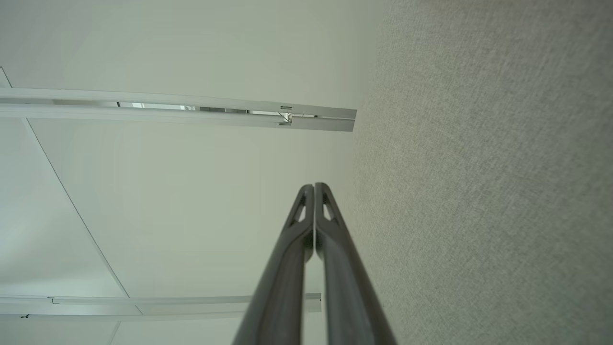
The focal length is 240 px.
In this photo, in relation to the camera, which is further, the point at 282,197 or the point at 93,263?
the point at 93,263

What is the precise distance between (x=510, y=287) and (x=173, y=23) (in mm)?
782

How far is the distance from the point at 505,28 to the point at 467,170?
0.304 feet

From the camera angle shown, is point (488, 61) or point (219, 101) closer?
point (488, 61)

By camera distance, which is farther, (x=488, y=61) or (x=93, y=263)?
(x=93, y=263)

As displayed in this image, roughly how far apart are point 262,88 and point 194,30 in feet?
0.723

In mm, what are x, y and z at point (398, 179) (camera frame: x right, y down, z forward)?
(101, 9, 258)

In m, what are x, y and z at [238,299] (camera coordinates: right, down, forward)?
(-0.363, 0.698, 1.267)

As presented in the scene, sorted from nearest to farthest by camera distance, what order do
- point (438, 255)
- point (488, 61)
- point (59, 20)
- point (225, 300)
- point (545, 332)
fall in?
point (545, 332) < point (488, 61) < point (438, 255) < point (59, 20) < point (225, 300)

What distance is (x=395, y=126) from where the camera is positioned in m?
0.274

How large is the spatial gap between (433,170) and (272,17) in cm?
58.3

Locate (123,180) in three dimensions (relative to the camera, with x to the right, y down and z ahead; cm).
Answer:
(-65.6, 3.4, 83.4)

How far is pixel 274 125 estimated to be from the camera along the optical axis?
74.8 cm

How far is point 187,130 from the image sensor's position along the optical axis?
29.32 inches

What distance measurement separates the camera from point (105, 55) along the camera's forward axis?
615 mm

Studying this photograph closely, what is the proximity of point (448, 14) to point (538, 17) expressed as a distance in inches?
3.41

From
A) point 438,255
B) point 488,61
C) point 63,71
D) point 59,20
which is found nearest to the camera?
point 488,61

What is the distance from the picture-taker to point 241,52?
0.632 m

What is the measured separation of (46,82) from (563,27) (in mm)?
1046

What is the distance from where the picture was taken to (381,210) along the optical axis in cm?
29.4

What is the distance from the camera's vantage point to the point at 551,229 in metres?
0.115

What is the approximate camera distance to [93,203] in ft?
2.901

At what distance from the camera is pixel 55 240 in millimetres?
952
